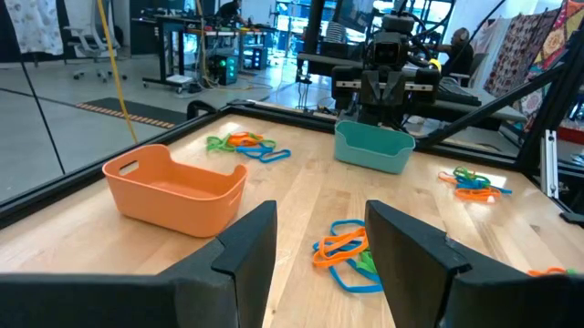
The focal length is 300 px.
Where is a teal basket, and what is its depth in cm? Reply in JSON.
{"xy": [366, 140], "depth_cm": 63.7}
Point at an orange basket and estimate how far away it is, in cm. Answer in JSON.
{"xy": [183, 197], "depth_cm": 30.2}
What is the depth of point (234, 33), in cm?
460.4
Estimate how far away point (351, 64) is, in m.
1.04
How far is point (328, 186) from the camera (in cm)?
48.9
